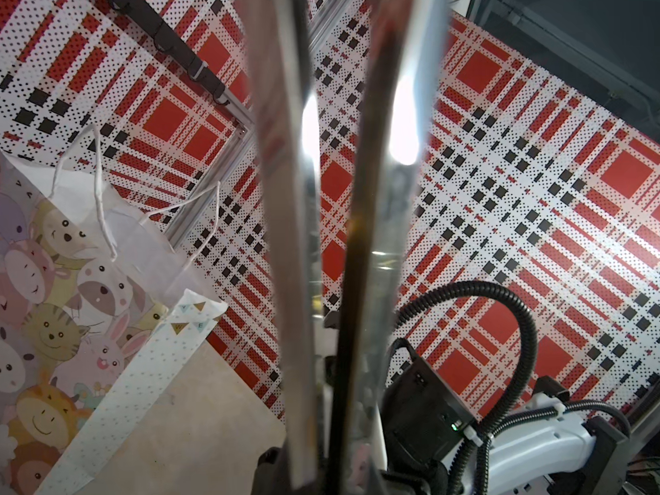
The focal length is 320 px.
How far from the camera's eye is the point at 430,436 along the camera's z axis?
234 mm

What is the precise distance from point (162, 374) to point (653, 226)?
902 mm

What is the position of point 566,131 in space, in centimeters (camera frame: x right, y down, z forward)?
(50.1, -22.9, 70.2)

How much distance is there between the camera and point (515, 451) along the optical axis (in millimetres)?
320

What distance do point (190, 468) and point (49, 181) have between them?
0.413m

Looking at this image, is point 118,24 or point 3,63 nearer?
point 3,63

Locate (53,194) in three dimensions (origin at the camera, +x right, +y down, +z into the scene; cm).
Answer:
(-23.1, -4.1, 26.8)

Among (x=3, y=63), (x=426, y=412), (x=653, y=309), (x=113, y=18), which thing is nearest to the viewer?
(x=426, y=412)

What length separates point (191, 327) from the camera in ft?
1.101

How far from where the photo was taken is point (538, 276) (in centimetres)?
69.9

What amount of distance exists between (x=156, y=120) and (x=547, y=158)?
0.803m

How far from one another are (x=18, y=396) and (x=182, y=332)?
134 millimetres

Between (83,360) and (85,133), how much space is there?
0.418 meters

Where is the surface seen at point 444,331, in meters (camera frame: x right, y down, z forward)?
(0.257, 0.177, 0.727)

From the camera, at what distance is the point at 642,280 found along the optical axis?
66.0 centimetres

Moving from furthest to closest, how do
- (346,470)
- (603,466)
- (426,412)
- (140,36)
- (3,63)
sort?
(140,36), (3,63), (603,466), (426,412), (346,470)

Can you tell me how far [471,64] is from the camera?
2.440ft

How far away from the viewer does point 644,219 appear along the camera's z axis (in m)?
0.665

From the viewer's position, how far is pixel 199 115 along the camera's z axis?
0.689 meters

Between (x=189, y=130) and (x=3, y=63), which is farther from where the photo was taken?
(x=189, y=130)

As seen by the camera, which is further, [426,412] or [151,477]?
[151,477]

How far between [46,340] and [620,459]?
22.12 inches

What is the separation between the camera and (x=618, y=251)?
2.203 ft
